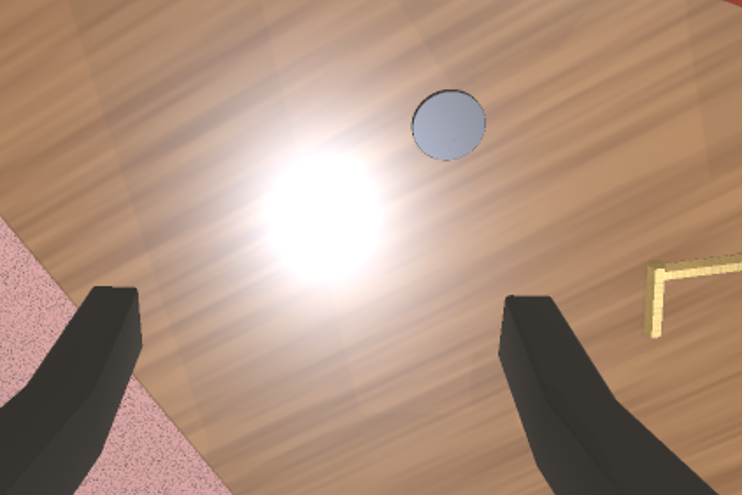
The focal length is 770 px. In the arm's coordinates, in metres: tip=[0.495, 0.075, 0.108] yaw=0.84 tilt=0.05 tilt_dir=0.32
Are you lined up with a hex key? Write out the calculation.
Hex key: pixel (734, 265)
Where the gripper would land: (310, 172)
Offset right in the image ≈ 0.125 m
Offset up in the image ≈ -0.027 m
Image right, in the arm's axes = (cos(yaw), sin(yaw)) = (cos(0.84), sin(0.84)) = (0.667, 0.745)
Image up, in the arm's axes = (-sin(yaw), cos(yaw)) = (-0.745, 0.667)
Move = offset right × image right + offset up × image up = 0.125 × (0.667, 0.745) + (-0.027) × (-0.745, 0.667) = (0.103, 0.075) m
New position = tip + move = (0.495, 0.075) + (0.103, 0.075) = (0.598, 0.150) m
Length of the move = √(0.103² + 0.075²) = 0.127 m
Lined up (within 0.02 m)? 0.127 ≥ 0.02, so no
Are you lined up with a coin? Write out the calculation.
Coin: pixel (448, 125)
Where the gripper would land: (310, 172)
Offset right in the image ≈ 0.038 m
Offset up in the image ≈ 0.015 m
Image right, in the arm's axes = (cos(yaw), sin(yaw)) = (cos(0.84), sin(0.84)) = (0.667, 0.745)
Image up, in the arm's axes = (-sin(yaw), cos(yaw)) = (-0.745, 0.667)
Move = offset right × image right + offset up × image up = 0.038 × (0.667, 0.745) + 0.015 × (-0.745, 0.667) = (0.014, 0.038) m
New position = tip + move = (0.495, 0.075) + (0.014, 0.038) = (0.509, 0.113) m
Length of the move = √(0.014² + 0.038²) = 0.040 m
Lined up (within 0.02 m)? 0.040 ≥ 0.02, so no
